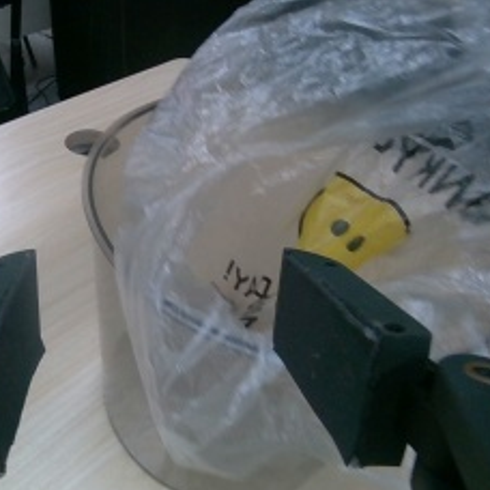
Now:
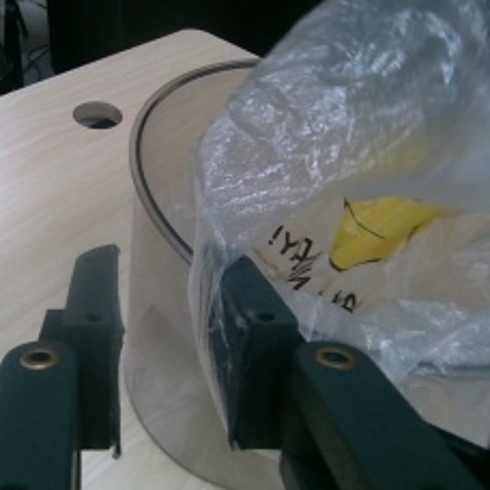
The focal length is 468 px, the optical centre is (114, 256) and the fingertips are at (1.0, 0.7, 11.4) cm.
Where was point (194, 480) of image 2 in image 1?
out of view
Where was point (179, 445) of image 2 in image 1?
[154, 459]
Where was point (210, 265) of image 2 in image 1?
[137, 282]
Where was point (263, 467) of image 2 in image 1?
[225, 480]
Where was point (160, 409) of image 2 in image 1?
[136, 424]
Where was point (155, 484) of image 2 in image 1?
out of view
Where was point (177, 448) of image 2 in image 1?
[152, 461]
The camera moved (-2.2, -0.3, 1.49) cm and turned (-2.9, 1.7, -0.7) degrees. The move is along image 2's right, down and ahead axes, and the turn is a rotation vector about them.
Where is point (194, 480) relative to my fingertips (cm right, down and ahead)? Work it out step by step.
Same point in image 1: out of view, so can't triangulate
Depth ≈ 24.5 cm
Right of the camera = (x − centre x) × depth / focal length = (194 − 114) × 24.5 / 468 = 4.2 cm
Down from the camera = (y − centre y) × depth / focal length = (480 − 256) × 24.5 / 468 = 11.7 cm
From the fingertips = (right, down, depth) − fingertips = (4.2, 11.7, 24.5) − (1.0, 0.7, 11.4) = (3.2, 11.0, 13.1) cm
Between the fingers? no
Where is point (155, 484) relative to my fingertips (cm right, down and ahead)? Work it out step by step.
Same point in image 1: out of view, so can't triangulate
Depth ≈ 24.2 cm
Right of the camera = (x − centre x) × depth / focal length = (155 − 114) × 24.2 / 468 = 2.1 cm
Down from the camera = (y − centre y) × depth / focal length = (484 − 256) × 24.2 / 468 = 11.8 cm
From the fingertips = (right, down, depth) − fingertips = (2.1, 11.8, 24.2) − (1.0, 0.7, 11.4) = (1.1, 11.1, 12.8) cm
Between the fingers? no
